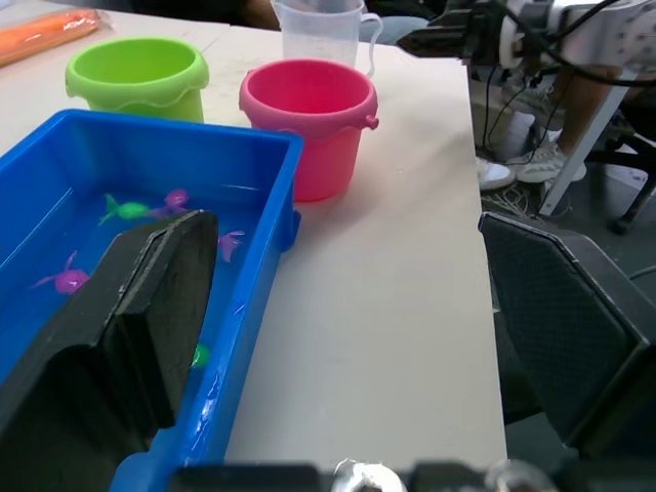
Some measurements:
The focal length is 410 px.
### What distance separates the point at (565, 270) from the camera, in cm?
Approximately 6.7 cm

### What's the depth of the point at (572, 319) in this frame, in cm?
Approximately 6.5 cm

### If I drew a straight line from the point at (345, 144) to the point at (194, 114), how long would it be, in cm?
Approximately 14.0 cm

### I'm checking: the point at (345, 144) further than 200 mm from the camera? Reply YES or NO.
YES

